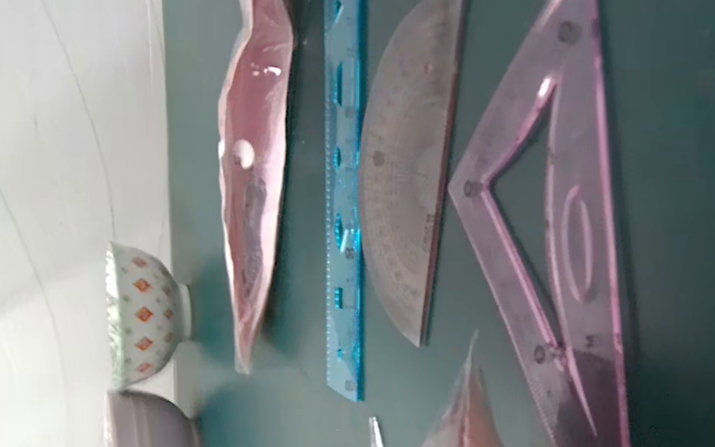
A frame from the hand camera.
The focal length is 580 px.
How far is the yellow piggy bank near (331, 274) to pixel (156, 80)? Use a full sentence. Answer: I can't spot any yellow piggy bank.
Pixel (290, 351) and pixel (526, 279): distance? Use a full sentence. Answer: The real-world distance between pixel (290, 351) and pixel (526, 279) is approximately 18.1 centimeters.
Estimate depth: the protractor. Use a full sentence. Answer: From the lens, the protractor is about 19.8 centimeters away.
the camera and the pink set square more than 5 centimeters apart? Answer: yes
